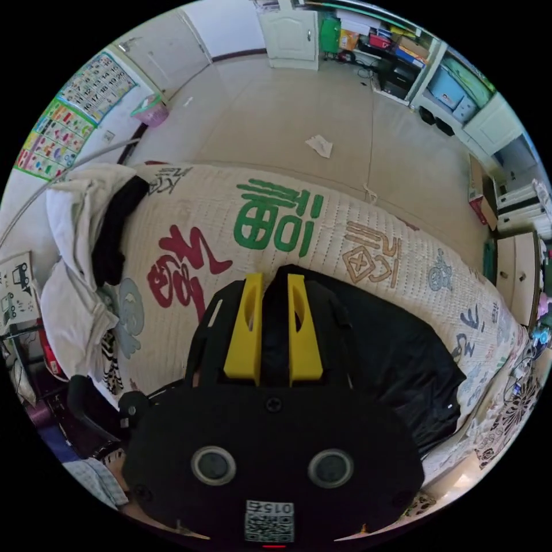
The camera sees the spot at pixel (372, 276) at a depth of 6.0 inches.
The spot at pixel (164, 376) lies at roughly 6.9 inches from the camera.
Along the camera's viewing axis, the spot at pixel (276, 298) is 6.2 inches out.
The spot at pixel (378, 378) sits 5.6 inches from the camera.
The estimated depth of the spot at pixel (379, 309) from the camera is 5.8 inches.
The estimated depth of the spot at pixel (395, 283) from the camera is 5.9 inches.
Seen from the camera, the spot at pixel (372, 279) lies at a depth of 6.0 inches.
